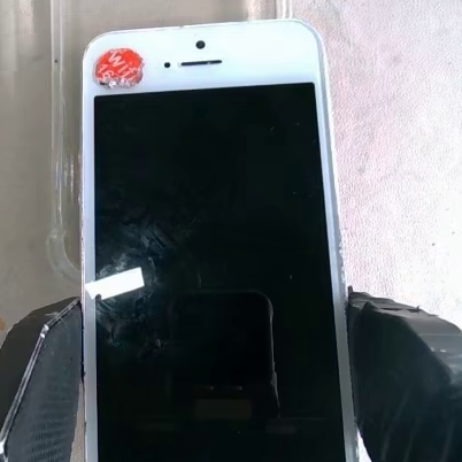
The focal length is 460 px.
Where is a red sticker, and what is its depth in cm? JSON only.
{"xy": [118, 69], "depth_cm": 10.5}
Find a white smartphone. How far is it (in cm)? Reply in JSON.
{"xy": [221, 425], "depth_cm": 9.0}
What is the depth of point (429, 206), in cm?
11.6
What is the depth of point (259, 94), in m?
0.102
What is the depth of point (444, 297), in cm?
11.5
